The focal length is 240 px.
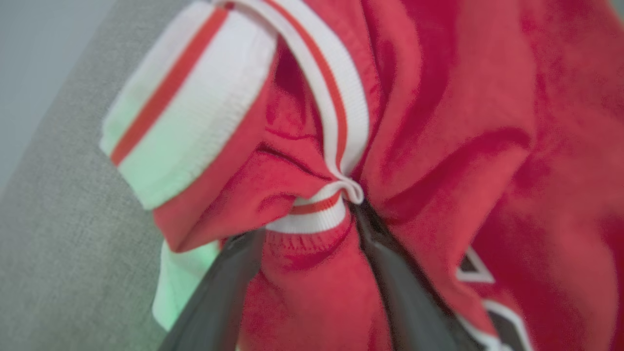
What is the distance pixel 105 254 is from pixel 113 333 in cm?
4.4

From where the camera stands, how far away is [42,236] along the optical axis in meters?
0.149

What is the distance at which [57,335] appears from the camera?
0.424ft

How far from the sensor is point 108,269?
13.7 centimetres

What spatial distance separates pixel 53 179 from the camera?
161 mm

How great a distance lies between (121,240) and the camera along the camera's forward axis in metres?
0.141

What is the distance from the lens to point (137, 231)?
142 mm

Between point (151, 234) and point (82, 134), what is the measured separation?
9.9 centimetres

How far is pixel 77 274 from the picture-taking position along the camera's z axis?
13.8 cm

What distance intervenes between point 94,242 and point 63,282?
0.099 ft

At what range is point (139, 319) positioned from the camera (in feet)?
0.417

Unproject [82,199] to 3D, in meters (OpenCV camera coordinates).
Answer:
(-0.149, 0.020, 0.153)

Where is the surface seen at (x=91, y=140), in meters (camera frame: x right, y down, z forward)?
(-0.154, -0.020, 0.165)

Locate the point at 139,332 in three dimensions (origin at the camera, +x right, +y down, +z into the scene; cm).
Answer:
(-9.2, 8.8, 12.5)

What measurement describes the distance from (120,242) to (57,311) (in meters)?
0.056

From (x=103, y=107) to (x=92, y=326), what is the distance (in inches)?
5.68

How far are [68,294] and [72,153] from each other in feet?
0.307

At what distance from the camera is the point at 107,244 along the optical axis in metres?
0.141
